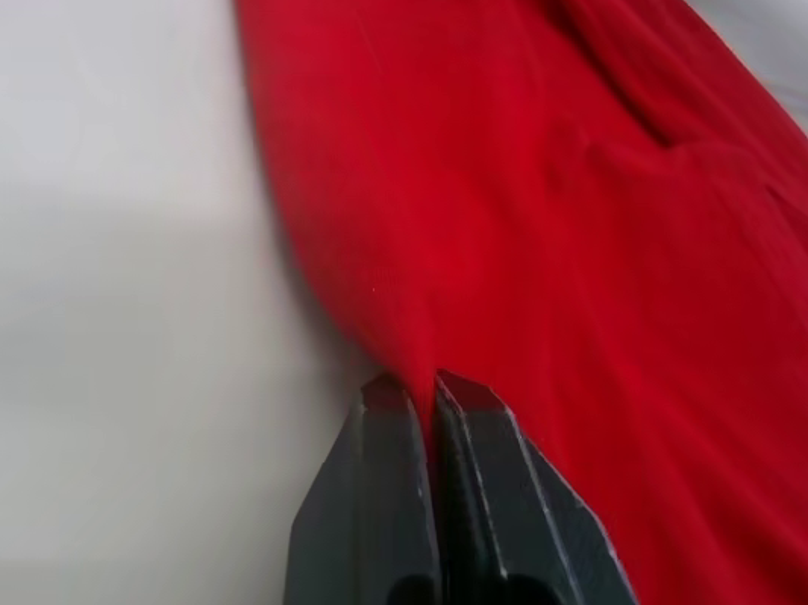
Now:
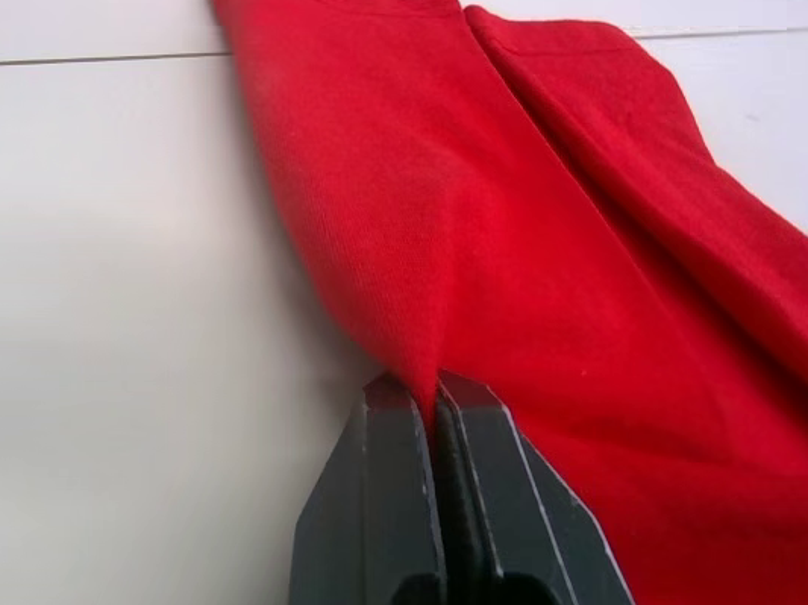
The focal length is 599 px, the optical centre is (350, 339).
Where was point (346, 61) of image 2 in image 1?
out of view
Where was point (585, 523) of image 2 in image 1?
on the gripper
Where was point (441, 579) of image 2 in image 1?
on the gripper
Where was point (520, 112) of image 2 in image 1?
out of view
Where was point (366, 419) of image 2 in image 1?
on the gripper
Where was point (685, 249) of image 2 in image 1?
out of view
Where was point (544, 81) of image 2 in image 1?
out of view
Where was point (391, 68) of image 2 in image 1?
out of view
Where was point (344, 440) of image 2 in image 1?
on the gripper
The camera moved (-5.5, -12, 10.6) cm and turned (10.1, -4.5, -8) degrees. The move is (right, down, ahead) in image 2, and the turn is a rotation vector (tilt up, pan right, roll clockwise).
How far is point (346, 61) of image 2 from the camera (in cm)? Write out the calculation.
Same point in image 1: out of view, so can't triangulate
Depth by eye ~ 16.8 cm
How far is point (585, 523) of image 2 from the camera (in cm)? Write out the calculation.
Same point in image 1: it moves with the camera, so can't triangulate
Depth by eye ~ 6.2 cm
